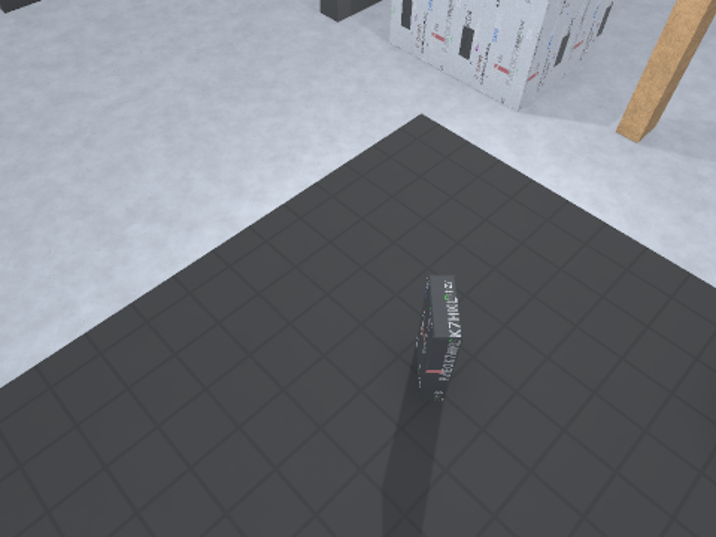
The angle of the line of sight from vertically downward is 37 degrees.
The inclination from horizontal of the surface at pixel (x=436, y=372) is 90 degrees.
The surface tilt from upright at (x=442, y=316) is 90 degrees.
